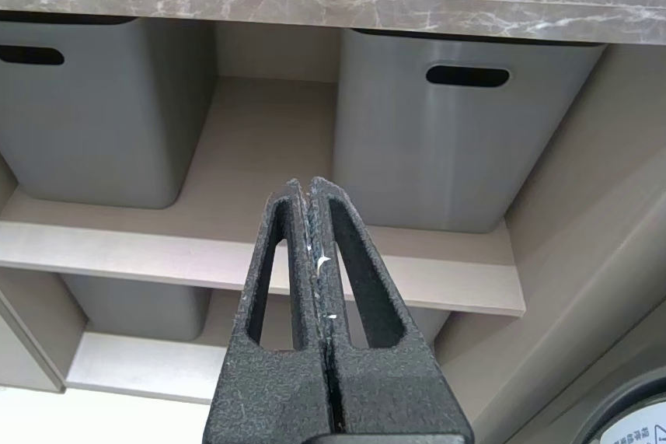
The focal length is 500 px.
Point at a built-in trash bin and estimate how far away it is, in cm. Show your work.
Pixel: (454, 103)
Edges: (336, 125), (547, 139)
Size in the image = sqrt((547 - 336)^2 + (139 - 125)^2) = 211 px
Real size ≈ 22.8 cm
Depth = focal length * real size / size in the image = 500 * 22.8 / 211 = 54.0 cm
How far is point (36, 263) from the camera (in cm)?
66.8
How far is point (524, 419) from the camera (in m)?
0.710
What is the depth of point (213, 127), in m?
0.840
